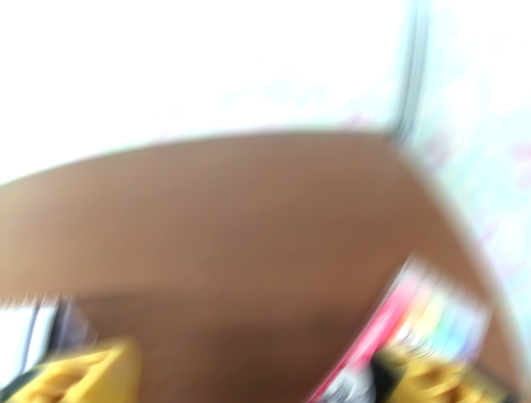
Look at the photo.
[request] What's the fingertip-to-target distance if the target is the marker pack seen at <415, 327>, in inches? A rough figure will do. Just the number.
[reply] 5
